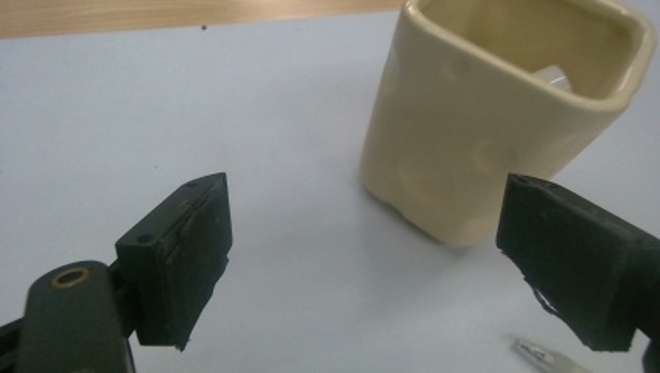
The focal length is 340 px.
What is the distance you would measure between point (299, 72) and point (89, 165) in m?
0.16

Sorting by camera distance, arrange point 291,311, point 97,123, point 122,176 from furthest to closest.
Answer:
point 97,123, point 122,176, point 291,311

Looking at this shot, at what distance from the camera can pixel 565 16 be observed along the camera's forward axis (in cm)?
15.0

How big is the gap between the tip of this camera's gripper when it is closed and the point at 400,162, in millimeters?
58

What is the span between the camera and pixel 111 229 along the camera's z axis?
17.9 centimetres

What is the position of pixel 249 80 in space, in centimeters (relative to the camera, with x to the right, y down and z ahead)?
(-6.1, -8.1, 25.7)

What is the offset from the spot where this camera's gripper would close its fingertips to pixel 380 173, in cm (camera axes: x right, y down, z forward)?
(1.7, -0.9, 6.8)

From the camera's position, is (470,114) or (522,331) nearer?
(470,114)

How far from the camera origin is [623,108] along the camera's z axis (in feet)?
0.34

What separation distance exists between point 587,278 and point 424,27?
0.09m

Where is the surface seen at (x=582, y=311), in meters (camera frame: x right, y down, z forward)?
(0.054, 0.027, 0.071)

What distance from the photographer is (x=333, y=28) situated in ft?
1.00

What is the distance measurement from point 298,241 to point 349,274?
3.3cm

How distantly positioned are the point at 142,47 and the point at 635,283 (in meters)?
0.32

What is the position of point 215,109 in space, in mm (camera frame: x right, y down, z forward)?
(-80, -54, 236)

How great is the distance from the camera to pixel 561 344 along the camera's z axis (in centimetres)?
16.8

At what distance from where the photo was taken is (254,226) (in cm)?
18.8

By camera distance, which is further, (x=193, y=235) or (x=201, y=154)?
(x=201, y=154)

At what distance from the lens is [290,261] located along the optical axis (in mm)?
179

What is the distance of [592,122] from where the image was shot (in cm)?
10.4

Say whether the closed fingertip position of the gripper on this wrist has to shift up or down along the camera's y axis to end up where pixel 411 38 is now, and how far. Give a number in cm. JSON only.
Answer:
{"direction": "up", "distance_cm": 5.5}

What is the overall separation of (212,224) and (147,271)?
0.02 m

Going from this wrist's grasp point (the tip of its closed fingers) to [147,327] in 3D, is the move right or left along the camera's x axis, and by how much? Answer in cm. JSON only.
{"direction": "left", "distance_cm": 4.7}

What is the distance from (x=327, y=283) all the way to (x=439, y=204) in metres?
0.07

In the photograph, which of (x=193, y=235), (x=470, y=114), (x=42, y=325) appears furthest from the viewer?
(x=470, y=114)

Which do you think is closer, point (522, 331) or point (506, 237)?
point (506, 237)

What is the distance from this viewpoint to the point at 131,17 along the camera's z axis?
319 millimetres
